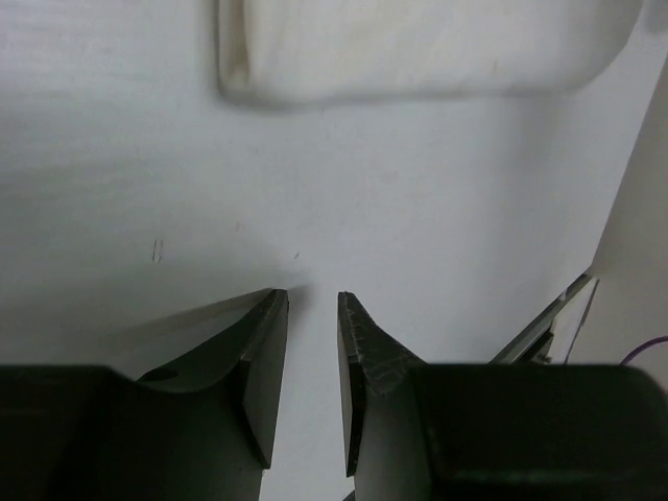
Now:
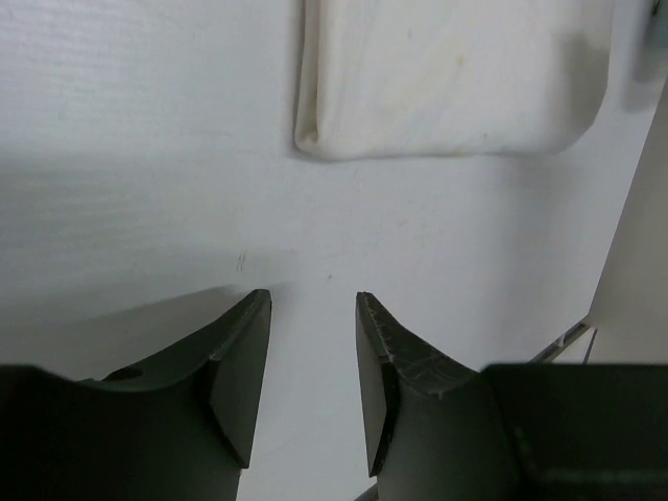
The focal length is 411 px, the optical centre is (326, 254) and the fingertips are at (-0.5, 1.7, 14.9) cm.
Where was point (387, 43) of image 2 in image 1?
out of view
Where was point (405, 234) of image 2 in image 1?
[395, 193]
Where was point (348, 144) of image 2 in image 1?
[303, 80]
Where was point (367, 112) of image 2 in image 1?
[331, 30]
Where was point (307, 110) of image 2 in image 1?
[232, 30]
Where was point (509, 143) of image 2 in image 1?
[524, 75]
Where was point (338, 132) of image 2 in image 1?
[284, 62]
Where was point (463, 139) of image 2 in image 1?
[468, 70]
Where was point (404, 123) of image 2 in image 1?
[387, 48]
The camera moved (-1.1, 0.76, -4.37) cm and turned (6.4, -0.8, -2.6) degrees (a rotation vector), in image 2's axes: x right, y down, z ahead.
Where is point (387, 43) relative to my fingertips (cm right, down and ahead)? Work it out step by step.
Same point in image 1: out of view, so can't triangulate
Estimated depth ≈ 16.7 cm
Right of the camera = (x - centre x) · depth / focal length = (387 - 326) · 16.7 / 411 = 2.5 cm
Down from the camera = (y - centre y) · depth / focal length = (43 - 254) · 16.7 / 411 = -8.6 cm
Offset = (right, down, depth) - fingertips = (2.5, -8.6, 16.7) - (-0.5, 1.7, 14.9) = (3.0, -10.3, 1.8) cm
Is that point where the fingertips would close? no
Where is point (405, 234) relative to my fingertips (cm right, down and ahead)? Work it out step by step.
Same point in image 1: (395, 193)
Lens distortion: small
Corrected for the turn = (395, 193) rotated by (-6.4, 0.8, 2.6) degrees = (402, 243)
Disparity in y = 243 - 234 = 9 px, too small to triangulate
Estimated depth ≈ 23.0 cm
Right of the camera = (x - centre x) · depth / focal length = (405 - 326) · 23.0 / 411 = 4.4 cm
Down from the camera = (y - centre y) · depth / focal length = (234 - 254) · 23.0 / 411 = -1.1 cm
Offset = (right, down, depth) - fingertips = (4.4, -1.1, 23.0) - (-0.5, 1.7, 14.9) = (4.9, -2.8, 8.1) cm
Is that point where the fingertips would close? no
